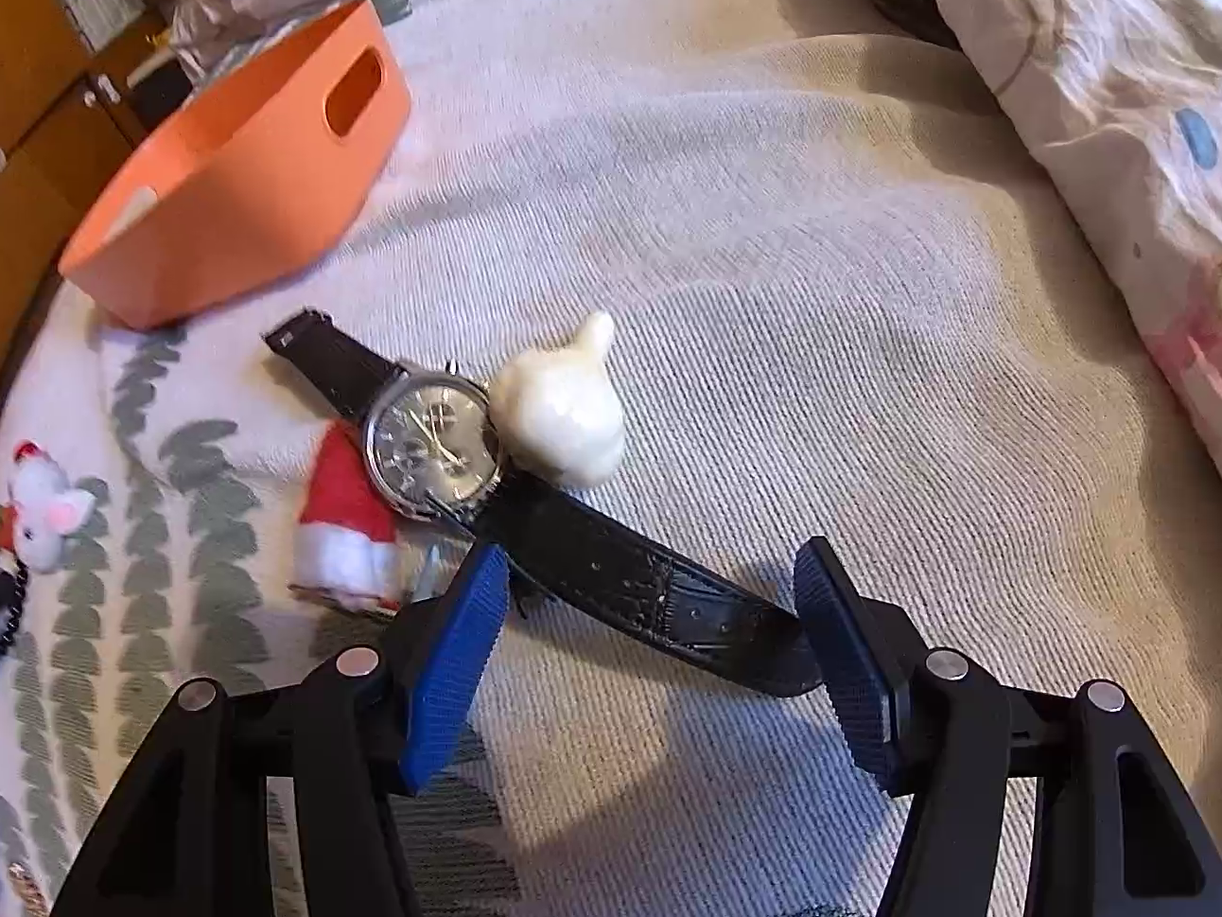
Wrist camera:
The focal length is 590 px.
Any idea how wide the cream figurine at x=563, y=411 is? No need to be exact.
3 cm

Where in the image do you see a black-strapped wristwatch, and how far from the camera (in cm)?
x=440, y=449, 13 cm

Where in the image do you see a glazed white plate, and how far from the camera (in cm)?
no glazed white plate in view

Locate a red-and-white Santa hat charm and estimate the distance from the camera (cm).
x=345, y=524, 12 cm

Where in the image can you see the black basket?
not in this picture

